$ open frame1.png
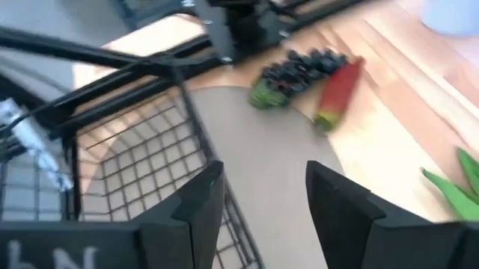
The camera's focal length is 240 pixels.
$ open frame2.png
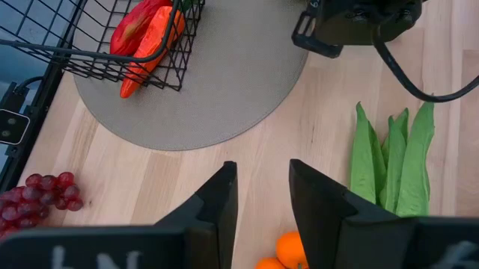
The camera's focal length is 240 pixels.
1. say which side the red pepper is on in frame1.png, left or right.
Right
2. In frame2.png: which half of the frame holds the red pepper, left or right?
Left
